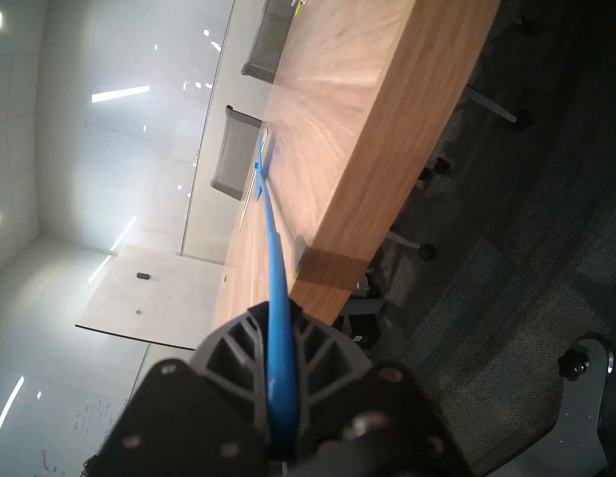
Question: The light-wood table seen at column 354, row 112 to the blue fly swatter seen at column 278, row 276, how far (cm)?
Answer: 8

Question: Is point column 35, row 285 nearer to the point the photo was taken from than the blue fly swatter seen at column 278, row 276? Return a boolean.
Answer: False

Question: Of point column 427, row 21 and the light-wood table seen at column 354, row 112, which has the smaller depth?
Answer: point column 427, row 21

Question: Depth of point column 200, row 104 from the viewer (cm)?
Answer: 259

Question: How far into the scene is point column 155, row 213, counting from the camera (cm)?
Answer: 302

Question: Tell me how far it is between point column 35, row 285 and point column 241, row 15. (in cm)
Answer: 329

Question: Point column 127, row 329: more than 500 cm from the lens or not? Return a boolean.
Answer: False

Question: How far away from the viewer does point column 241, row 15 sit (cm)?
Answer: 227

